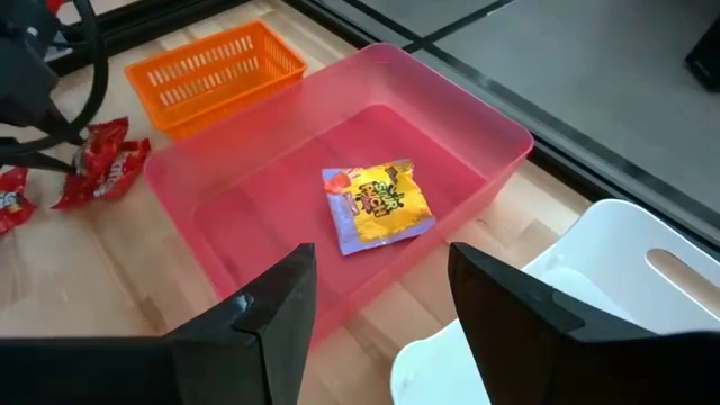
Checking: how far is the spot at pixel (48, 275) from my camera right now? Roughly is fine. Approximately 0.30 metres.
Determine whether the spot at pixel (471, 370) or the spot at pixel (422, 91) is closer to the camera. The spot at pixel (471, 370).
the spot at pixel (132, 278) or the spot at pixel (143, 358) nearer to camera The spot at pixel (143, 358).
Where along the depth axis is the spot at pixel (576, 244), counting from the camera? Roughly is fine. Approximately 0.26 metres.
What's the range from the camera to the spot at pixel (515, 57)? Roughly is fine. Approximately 1.88 metres.
